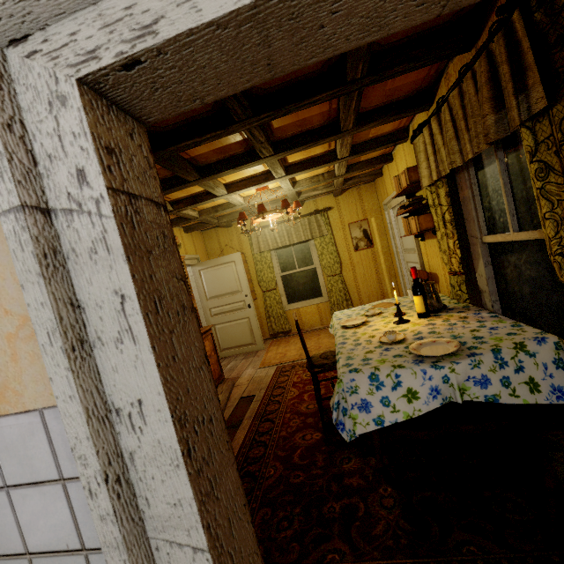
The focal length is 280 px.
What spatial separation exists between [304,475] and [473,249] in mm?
2424

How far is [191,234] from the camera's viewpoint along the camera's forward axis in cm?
623

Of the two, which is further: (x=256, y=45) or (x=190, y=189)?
(x=190, y=189)

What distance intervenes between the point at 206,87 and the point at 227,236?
6121mm

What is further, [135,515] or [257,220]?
[257,220]

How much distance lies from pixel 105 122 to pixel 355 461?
8.47 ft

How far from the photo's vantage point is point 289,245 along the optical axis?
6.56 meters

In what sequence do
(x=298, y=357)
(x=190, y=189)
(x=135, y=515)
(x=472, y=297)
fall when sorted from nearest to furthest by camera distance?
(x=135, y=515) → (x=472, y=297) → (x=190, y=189) → (x=298, y=357)

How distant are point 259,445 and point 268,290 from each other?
13.3 feet

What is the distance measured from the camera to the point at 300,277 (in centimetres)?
660

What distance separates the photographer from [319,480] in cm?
213

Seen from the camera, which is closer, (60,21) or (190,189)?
(60,21)

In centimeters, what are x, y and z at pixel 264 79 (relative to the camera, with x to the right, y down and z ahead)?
(-4, -51, 71)

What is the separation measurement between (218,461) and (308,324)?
5.91 meters

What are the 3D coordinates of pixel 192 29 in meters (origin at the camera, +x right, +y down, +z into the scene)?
(-0.17, -0.47, 0.52)

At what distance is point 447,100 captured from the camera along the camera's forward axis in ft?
7.02

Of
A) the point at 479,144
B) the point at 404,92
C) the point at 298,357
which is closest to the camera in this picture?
the point at 479,144

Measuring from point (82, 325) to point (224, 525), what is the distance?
600 mm

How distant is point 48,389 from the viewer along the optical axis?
661 millimetres

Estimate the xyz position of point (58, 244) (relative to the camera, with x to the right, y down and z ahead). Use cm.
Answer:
(-48, -8, 60)

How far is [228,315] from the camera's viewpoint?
5.96 m

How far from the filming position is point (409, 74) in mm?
2336

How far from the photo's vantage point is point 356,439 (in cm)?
248
